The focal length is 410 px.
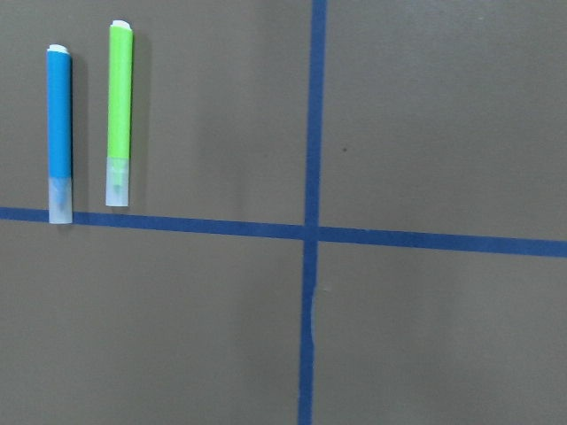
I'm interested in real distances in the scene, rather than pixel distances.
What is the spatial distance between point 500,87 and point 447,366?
0.591ft

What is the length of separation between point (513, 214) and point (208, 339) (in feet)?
0.73

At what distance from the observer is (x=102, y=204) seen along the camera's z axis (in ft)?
1.03

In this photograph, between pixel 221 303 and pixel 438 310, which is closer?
pixel 438 310

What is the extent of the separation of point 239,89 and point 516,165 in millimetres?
187

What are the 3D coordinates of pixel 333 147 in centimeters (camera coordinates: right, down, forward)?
(3.4, -4.3, 27.5)

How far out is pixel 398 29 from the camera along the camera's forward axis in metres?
0.26

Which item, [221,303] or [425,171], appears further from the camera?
[221,303]

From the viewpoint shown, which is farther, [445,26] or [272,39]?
[272,39]

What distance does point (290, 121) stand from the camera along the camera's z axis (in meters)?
0.28

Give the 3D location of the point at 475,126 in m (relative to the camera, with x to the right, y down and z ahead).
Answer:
(0.120, -0.053, 0.256)

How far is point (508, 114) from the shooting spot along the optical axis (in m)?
0.25

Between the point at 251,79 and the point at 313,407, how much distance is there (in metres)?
0.23

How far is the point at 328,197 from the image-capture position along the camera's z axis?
277mm

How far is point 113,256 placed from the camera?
0.31m

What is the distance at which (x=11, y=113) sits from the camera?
1.080ft

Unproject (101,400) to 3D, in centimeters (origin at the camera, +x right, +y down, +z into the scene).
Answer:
(-14.4, 14.9, 32.1)

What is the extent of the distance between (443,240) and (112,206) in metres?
0.24

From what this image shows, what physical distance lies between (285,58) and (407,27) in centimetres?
8.2

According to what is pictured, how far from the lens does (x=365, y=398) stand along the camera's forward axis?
277 millimetres

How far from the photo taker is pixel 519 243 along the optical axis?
0.831 feet
